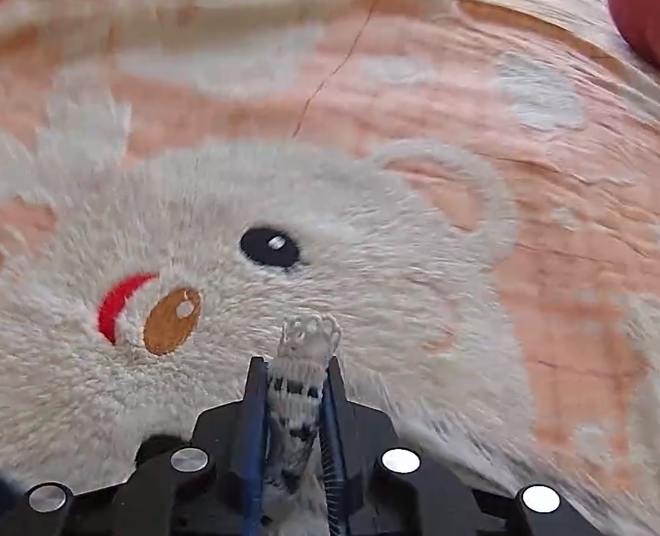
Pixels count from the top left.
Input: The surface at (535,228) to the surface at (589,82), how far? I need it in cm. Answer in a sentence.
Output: The actual distance between the surface at (535,228) and the surface at (589,82) is close to 28.1 cm.
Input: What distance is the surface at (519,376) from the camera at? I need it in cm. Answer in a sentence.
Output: The surface at (519,376) sits 19.0 cm from the camera.
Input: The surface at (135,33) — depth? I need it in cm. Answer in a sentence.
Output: The camera's distance to the surface at (135,33) comes out to 36.0 cm.
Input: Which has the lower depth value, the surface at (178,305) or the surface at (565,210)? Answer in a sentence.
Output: From the camera's viewpoint, the closer of the surface at (178,305) and the surface at (565,210) is the surface at (178,305).
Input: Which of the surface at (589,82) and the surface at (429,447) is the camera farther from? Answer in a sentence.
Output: Of the surface at (589,82) and the surface at (429,447), the more distant from the viewpoint is the surface at (589,82).
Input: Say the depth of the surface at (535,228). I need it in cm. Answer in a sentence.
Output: From where the picture was taken, the surface at (535,228) is about 25.6 cm away.
